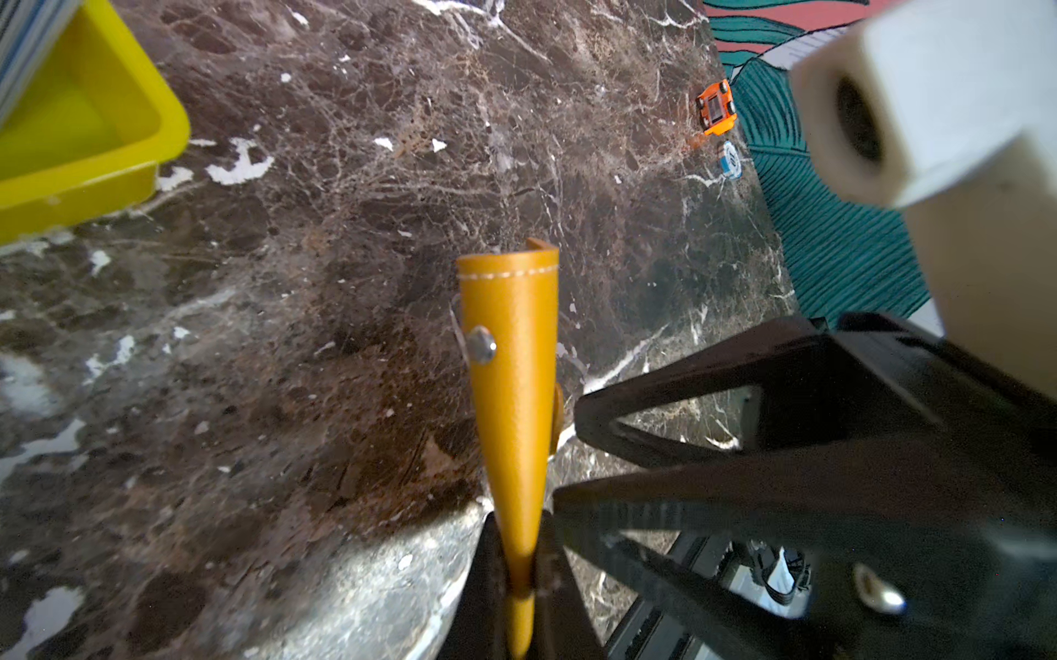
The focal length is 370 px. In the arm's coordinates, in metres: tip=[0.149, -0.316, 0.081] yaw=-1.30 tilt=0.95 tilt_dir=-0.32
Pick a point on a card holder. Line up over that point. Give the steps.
Card holder: pixel (516, 372)
Going straight down, the gripper lands at: (405, 497)
Offset right in the picture ~ -0.021 m, after correcting for the viewing angle (in raw pixels, the point is right of the landing spot)
Offset up in the picture ~ 0.034 m
Picture right, in the arm's axes = (cos(yaw), sin(yaw)) = (cos(-1.30), sin(-1.30)) = (0.267, -0.964)
Picture up, in the arm's axes = (-sin(yaw), cos(yaw)) = (0.964, 0.267)
Move = offset right * picture right + offset up * picture up = -0.021 * (0.267, -0.964) + 0.034 * (0.964, 0.267) = (0.027, 0.029) m
Target = tip + move = (0.149, -0.316) + (0.027, 0.029) = (0.176, -0.287) m
Distance to move = sqrt(0.027**2 + 0.029**2) = 0.040 m
Lined up before the move (within 0.02 m)? 0.040 >= 0.02, so no
